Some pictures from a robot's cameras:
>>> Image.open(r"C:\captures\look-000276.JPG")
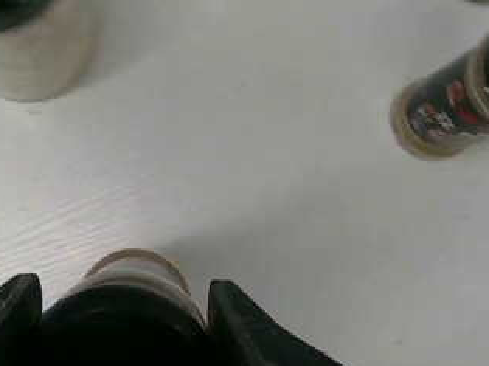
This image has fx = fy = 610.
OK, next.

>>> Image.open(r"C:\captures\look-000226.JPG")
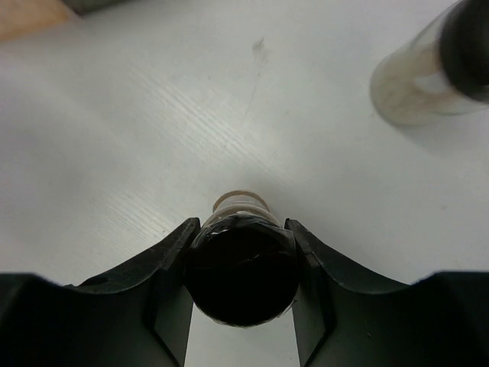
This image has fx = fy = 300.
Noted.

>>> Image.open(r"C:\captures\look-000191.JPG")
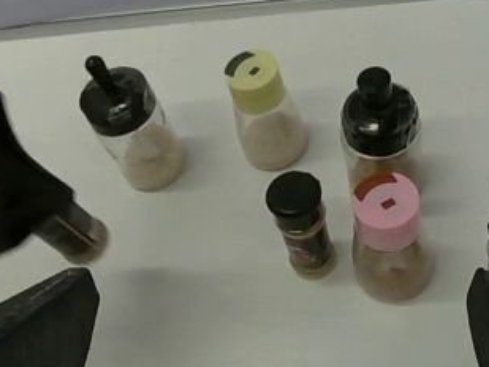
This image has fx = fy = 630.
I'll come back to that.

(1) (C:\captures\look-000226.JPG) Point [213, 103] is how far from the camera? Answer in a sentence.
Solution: Point [213, 103] is at a depth of 248 mm.
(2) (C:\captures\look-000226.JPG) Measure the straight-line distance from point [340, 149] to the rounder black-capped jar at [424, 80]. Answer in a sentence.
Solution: As the crow flies, point [340, 149] to the rounder black-capped jar at [424, 80] is 83 mm.
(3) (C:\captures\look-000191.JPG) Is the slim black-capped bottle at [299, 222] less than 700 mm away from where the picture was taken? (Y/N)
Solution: Y
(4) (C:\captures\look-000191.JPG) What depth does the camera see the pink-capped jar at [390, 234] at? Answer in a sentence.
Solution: From the lens, the pink-capped jar at [390, 234] is about 415 mm away.
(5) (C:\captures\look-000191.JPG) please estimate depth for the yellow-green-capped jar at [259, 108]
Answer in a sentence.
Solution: Looking through the camera, the yellow-green-capped jar at [259, 108] is about 526 mm away.
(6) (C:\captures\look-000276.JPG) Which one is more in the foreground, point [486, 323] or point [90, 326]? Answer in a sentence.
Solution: Between point [486, 323] and point [90, 326], the one that comes first in depth is point [90, 326].
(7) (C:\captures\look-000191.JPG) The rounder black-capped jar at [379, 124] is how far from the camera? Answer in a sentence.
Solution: The camera is separated from the rounder black-capped jar at [379, 124] by 455 mm.
